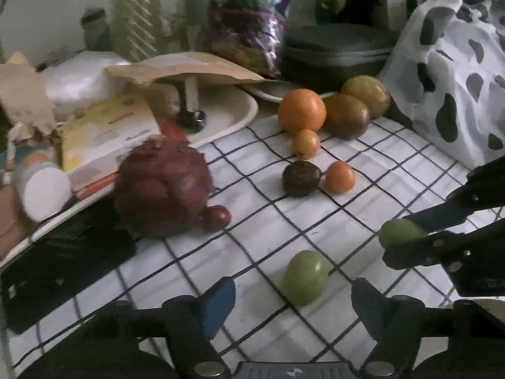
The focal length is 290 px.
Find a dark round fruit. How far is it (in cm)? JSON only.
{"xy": [301, 176], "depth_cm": 24.7}
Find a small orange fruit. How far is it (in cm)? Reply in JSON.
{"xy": [301, 109], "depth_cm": 28.1}
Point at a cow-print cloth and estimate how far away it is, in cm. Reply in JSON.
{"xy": [471, 71], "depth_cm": 31.6}
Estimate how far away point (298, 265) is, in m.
0.185
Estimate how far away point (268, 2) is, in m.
0.295
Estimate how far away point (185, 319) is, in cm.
8.5
